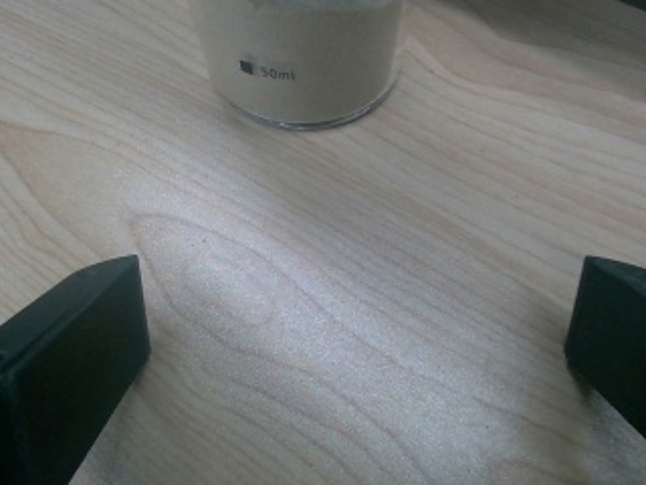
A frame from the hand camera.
What's the distance from my viewpoint to the surface at (239, 49) in m? Digits only.
0.103

What's the distance from my viewpoint to the surface at (269, 386) in m? Digits only.
0.091

What's the distance from my viewpoint to the surface at (91, 53) in m? Digits only.
0.138

What's the distance from my viewpoint to the surface at (128, 465) in m? Digits only.
0.084

What's the distance from my viewpoint to the surface at (229, 465) in m? Digits only.
0.084

What's the distance from my viewpoint to the surface at (515, 447) in m? Digits only.
0.085

